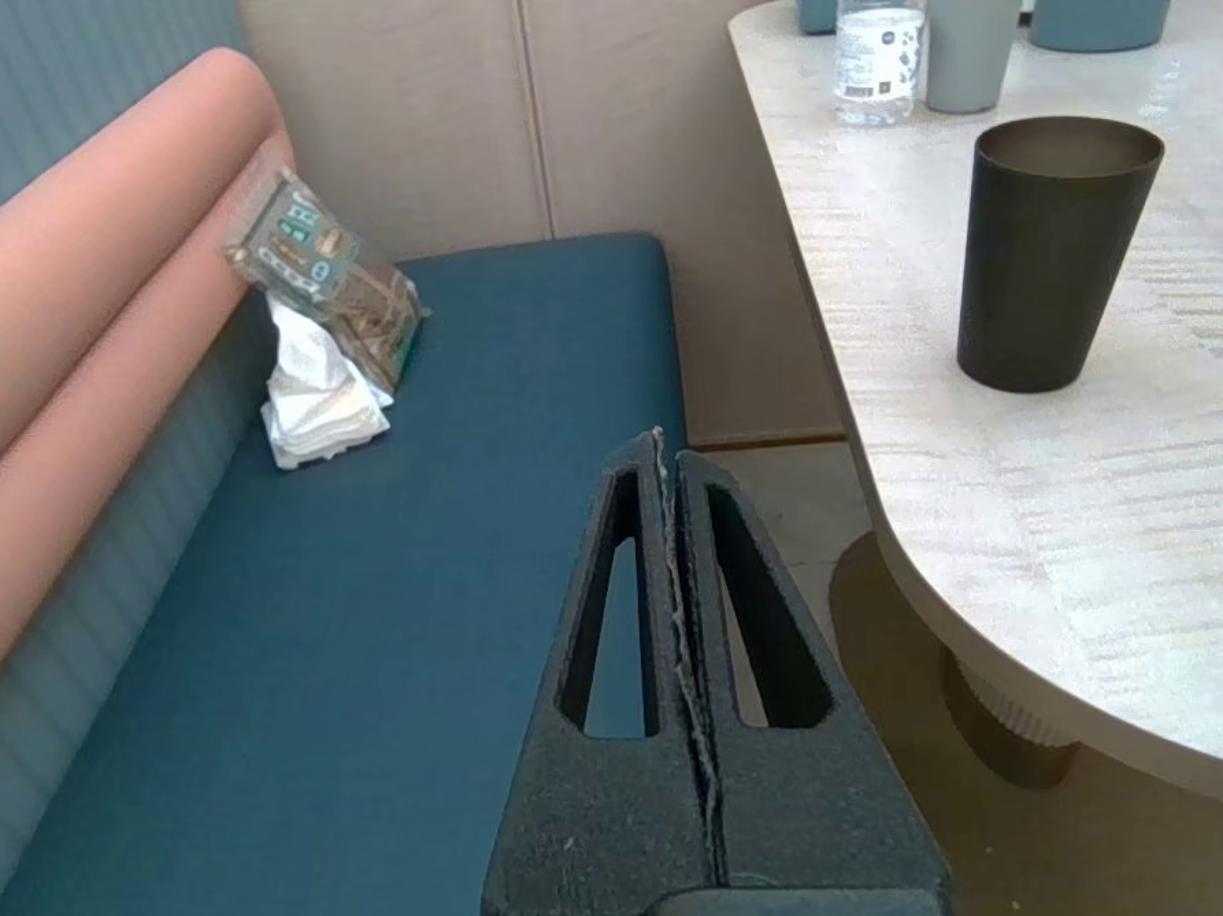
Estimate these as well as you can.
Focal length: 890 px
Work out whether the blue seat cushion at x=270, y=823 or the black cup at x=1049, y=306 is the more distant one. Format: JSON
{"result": "blue seat cushion"}

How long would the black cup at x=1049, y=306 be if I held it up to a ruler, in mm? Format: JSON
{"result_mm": 132}

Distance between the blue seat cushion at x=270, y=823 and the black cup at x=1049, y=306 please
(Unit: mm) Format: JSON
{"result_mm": 653}

